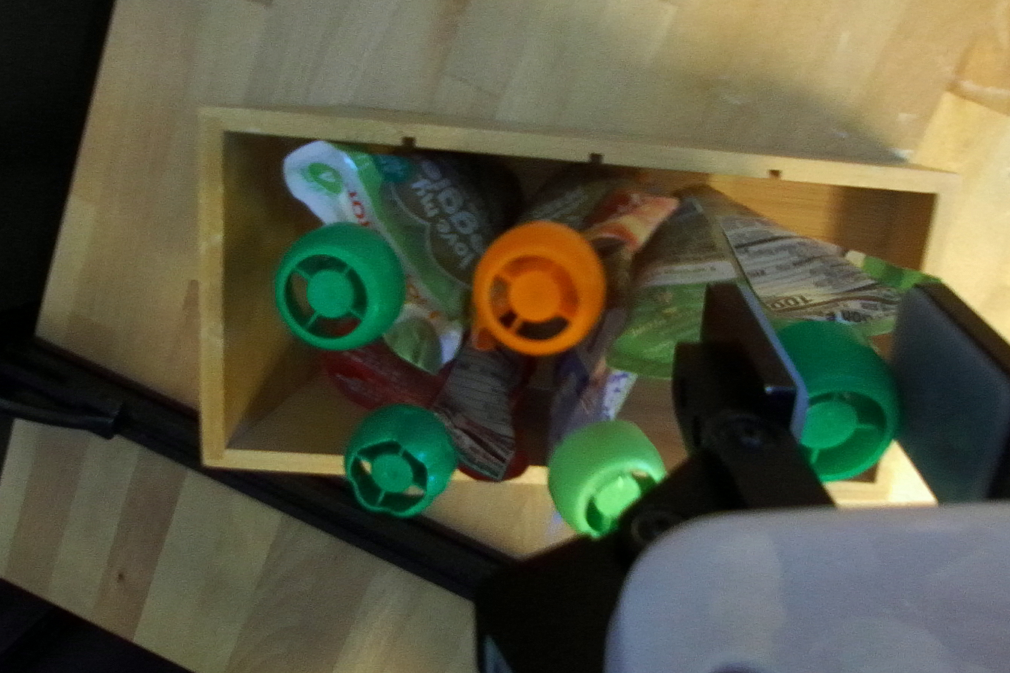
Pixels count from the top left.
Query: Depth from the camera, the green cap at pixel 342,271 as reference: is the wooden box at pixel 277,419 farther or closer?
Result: farther
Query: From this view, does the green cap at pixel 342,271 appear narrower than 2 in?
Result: yes
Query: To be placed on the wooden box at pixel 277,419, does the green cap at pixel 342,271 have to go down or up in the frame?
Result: down
